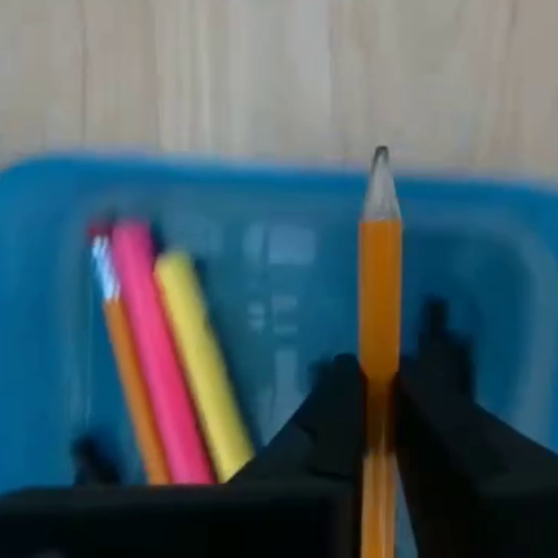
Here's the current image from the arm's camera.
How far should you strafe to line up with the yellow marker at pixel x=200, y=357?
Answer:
Left 40 millimetres
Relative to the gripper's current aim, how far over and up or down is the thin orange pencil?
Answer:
Right 0 millimetres and up 26 millimetres
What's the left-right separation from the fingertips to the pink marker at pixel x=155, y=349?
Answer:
Left 51 millimetres
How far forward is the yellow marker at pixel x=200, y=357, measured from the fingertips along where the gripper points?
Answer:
12 millimetres
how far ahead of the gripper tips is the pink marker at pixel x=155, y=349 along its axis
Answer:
12 millimetres
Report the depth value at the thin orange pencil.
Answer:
89 millimetres
